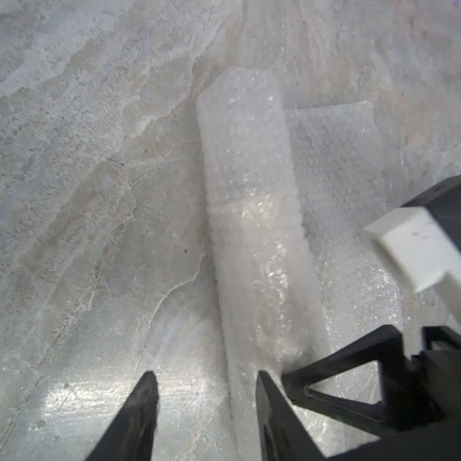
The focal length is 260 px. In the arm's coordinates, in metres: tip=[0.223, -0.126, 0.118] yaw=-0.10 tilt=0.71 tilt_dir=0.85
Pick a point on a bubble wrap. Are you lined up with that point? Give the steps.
Bubble wrap: at (250, 224)
Spot straight below the gripper: (142, 319)
Gap right in the image: about 0.064 m
Gap up in the image: about 0.065 m
Image right, in the arm's axes = (cos(yaw), sin(yaw)) = (cos(-0.10), sin(-0.10)) = (0.995, -0.100)
Image up, in the arm's axes = (-sin(yaw), cos(yaw)) = (0.100, 0.995)
Move = gap right * image right + gap up * image up = 0.064 * (0.995, -0.100) + 0.065 * (0.100, 0.995) = (0.070, 0.058) m
Target = tip + move = (0.223, -0.126) + (0.070, 0.058) = (0.293, -0.068) m
Length of the move = sqrt(0.070^2 + 0.058^2) = 0.091 m
Lined up (within 0.02 m)? 0.091 >= 0.02, so no
